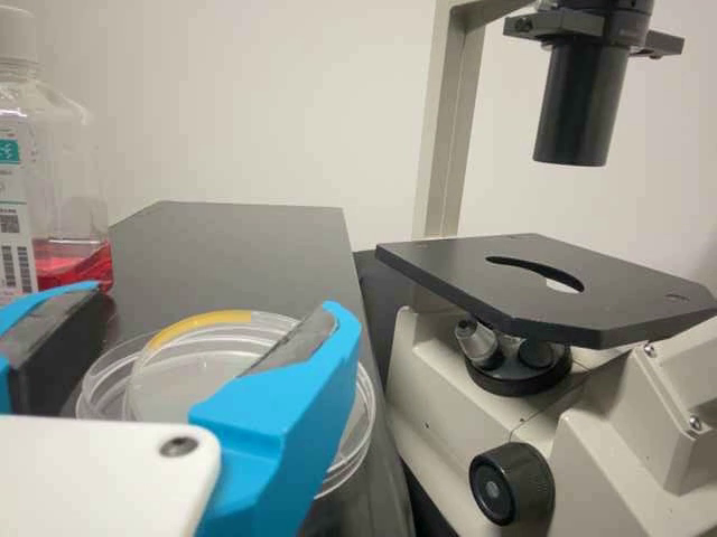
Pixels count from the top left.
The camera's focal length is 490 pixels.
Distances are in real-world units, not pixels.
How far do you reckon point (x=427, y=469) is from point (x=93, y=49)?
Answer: 104.7 cm.
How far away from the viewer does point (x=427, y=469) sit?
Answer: 39.4 cm.
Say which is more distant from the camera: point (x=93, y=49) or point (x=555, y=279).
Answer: Point (x=93, y=49).
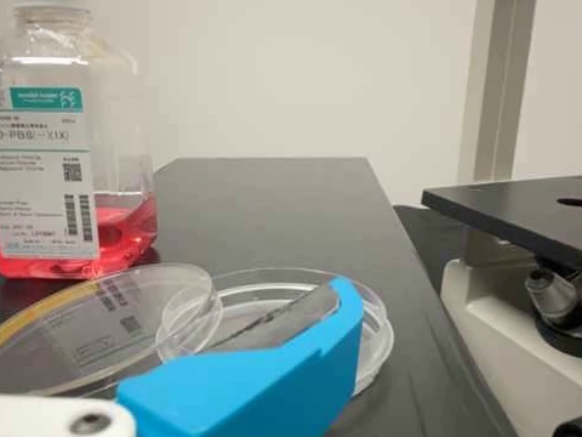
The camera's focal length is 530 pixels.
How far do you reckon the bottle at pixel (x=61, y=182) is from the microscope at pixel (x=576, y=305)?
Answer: 30.6 cm.
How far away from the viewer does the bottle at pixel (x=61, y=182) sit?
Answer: 27.5 cm.
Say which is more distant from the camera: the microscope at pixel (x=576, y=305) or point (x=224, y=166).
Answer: Point (x=224, y=166).
